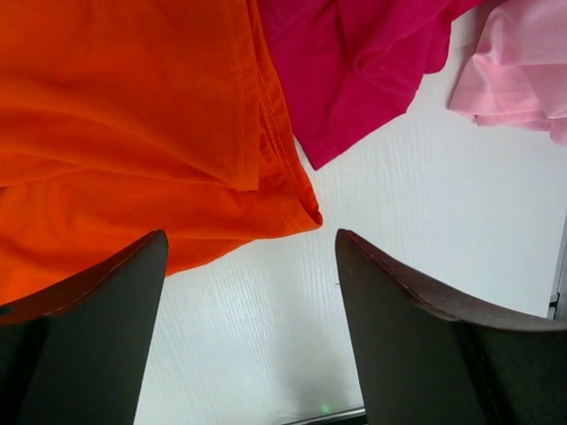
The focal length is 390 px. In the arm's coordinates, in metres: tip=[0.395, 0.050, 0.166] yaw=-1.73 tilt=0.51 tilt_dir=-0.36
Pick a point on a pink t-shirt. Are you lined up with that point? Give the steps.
Pink t-shirt: at (356, 21)
Where the gripper would land: (231, 146)
Offset right in the picture ≈ 0.083 m
Offset up in the picture ≈ 0.081 m
Picture right, in the arm's axes = (cos(yaw), sin(yaw)) = (cos(-1.73), sin(-1.73)) = (-0.159, -0.987)
Picture up, in the arm's axes = (-sin(yaw), cos(yaw)) = (0.987, -0.159)
Move = offset right · picture right + offset up · picture up = 0.083 · (-0.159, -0.987) + 0.081 · (0.987, -0.159) = (0.067, -0.095) m
Target = tip + move = (0.395, 0.050) + (0.067, -0.095) = (0.462, -0.045) m
Length of the move = √(0.067² + (-0.095)²) = 0.116 m
Lined up (within 0.02 m)? 0.116 ≥ 0.02, so no
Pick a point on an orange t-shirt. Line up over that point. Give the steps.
Orange t-shirt: at (110, 103)
Where the gripper would land: (231, 146)
Offset right in the picture ≈ -0.082 m
Offset up in the picture ≈ 0.030 m
Picture right, in the arm's axes = (cos(yaw), sin(yaw)) = (cos(-1.73), sin(-1.73)) = (-0.159, -0.987)
Picture up, in the arm's axes = (-sin(yaw), cos(yaw)) = (0.987, -0.159)
Move = offset right · picture right + offset up · picture up = -0.082 · (-0.159, -0.987) + 0.030 · (0.987, -0.159) = (0.043, 0.076) m
Target = tip + move = (0.395, 0.050) + (0.043, 0.076) = (0.438, 0.126) m
Length of the move = √(0.043² + 0.076²) = 0.087 m
Lined up to begin with (within 0.02 m)? 0.087 ≥ 0.02, so no
